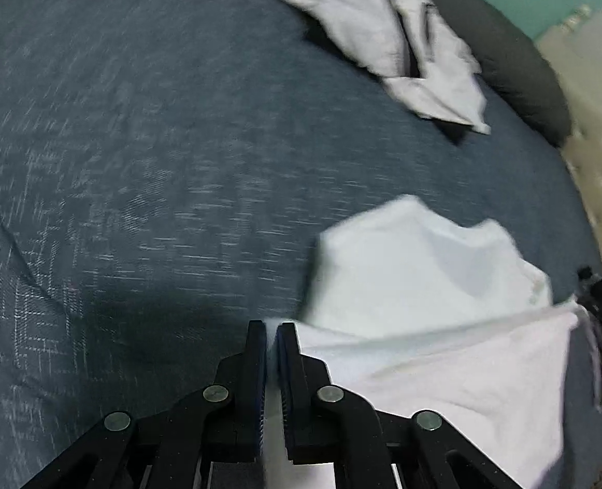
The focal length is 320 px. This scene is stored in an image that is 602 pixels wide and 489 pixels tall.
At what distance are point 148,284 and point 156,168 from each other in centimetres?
7.0

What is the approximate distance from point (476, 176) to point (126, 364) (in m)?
0.461

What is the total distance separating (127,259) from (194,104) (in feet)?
0.401

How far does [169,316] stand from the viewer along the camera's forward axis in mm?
145

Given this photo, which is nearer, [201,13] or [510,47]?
[201,13]

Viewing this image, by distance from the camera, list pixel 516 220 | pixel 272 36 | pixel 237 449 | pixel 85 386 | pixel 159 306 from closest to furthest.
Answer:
pixel 237 449
pixel 85 386
pixel 159 306
pixel 272 36
pixel 516 220

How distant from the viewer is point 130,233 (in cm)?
15.0

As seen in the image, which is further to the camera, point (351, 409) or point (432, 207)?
point (432, 207)

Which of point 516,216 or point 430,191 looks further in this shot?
point 516,216

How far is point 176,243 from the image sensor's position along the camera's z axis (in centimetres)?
16.1

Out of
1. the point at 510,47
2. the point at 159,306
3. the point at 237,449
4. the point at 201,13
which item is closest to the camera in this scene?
the point at 237,449

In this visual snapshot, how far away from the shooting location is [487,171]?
43.7 cm

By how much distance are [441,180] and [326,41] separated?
0.699 ft

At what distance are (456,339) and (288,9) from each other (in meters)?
0.414

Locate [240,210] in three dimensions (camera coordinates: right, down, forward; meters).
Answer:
(-0.036, -0.021, 0.189)

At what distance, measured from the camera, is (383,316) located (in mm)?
207

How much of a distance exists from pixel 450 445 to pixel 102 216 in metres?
0.175

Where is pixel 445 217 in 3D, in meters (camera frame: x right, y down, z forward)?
(0.152, -0.028, 0.312)

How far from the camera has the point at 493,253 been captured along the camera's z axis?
0.328 meters

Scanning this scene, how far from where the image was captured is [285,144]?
23.1 centimetres

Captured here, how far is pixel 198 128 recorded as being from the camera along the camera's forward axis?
0.645 ft

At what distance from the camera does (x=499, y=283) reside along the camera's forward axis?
0.313 meters

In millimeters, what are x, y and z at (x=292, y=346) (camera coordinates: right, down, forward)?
(-2, 34, 103)
